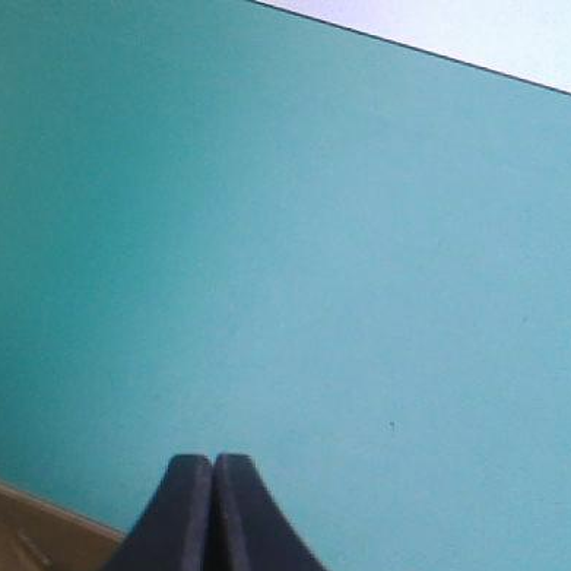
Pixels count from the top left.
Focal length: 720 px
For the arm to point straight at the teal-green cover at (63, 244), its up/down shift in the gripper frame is 3 centimeters down.
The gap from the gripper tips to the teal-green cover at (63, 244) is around 29 centimeters.
